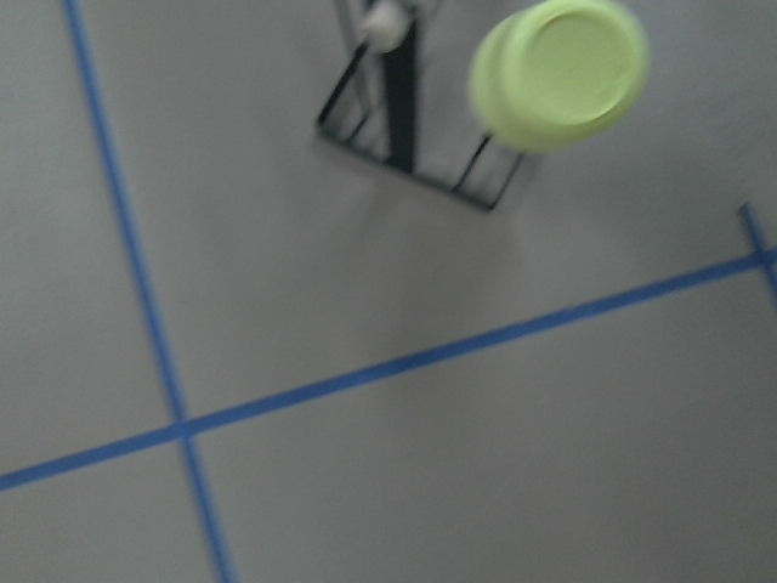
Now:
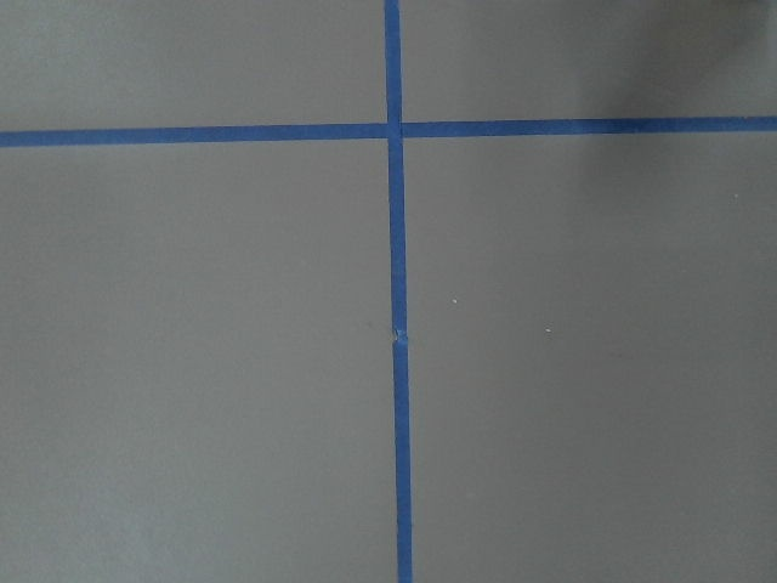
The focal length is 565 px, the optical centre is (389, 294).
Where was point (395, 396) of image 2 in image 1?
out of view
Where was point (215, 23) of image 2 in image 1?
out of view
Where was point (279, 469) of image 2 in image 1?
out of view
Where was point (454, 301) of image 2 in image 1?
out of view
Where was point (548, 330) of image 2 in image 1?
out of view
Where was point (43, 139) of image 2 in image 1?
out of view
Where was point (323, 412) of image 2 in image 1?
out of view
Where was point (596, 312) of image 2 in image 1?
out of view
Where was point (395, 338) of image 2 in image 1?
out of view
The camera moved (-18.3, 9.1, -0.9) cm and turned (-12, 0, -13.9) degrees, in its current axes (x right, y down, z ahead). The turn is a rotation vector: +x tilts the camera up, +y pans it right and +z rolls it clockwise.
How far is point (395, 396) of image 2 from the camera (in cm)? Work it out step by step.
Same point in image 1: out of view, so can't triangulate
Depth ≈ 37.6 cm
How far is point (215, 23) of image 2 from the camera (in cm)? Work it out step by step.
Same point in image 1: out of view, so can't triangulate
Depth ≈ 36.2 cm
